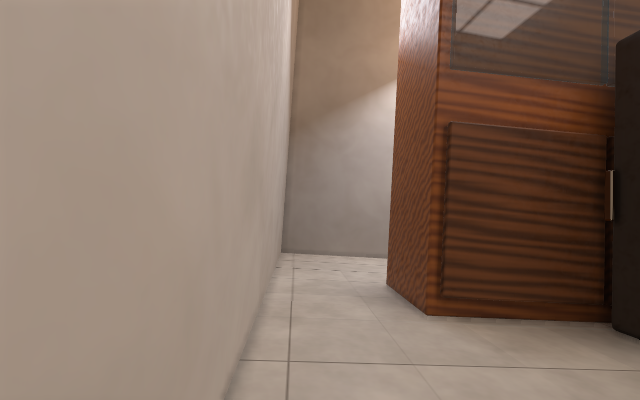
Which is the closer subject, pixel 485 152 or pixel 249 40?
pixel 249 40

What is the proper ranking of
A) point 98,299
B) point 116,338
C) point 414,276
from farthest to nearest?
1. point 414,276
2. point 116,338
3. point 98,299

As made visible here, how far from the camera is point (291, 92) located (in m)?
2.655

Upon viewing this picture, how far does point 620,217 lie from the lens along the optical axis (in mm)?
1142

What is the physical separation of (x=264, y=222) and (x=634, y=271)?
1.359 m

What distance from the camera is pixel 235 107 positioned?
1.651 ft

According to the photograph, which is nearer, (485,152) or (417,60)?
(485,152)

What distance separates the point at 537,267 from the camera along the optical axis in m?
1.188

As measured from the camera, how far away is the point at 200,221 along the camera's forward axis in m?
0.360

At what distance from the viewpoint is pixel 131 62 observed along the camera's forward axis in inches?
7.68

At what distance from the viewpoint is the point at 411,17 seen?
1.579 meters

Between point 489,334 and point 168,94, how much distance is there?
118.1 cm

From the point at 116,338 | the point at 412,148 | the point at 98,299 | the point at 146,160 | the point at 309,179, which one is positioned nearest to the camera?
the point at 98,299

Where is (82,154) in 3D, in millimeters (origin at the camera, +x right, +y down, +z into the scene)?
(-125, -24, 157)

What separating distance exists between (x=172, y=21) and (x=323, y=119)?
105.69 inches

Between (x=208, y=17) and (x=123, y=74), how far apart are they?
0.197 metres

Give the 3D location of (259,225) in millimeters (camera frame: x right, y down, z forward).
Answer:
(-194, 82, 959)

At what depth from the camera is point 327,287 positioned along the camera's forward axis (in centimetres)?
154.1

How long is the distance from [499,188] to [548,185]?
210 mm

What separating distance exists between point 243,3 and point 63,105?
0.468 meters

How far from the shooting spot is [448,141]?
119.3 centimetres

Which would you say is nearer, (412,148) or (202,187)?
(202,187)

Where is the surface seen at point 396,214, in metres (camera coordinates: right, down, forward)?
(0.410, 0.078, 1.599)
